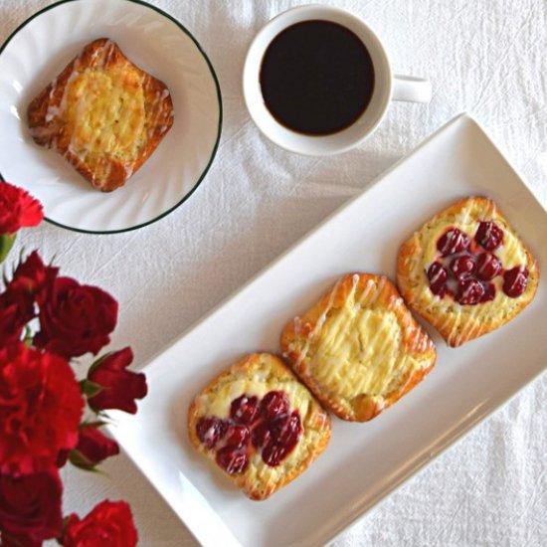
[request] How much jaw opening does the square pastry near (359, 347) require? Tell me briefly.
[reply] About 4 inches, judging by the image.
[request] Jaw opening for the white coffee mug? Tell me briefly.
[reply] Around 4 inches across.
[request] need width of the black coffee
Tell me briefly.
[reply] Approximately 3 inches.
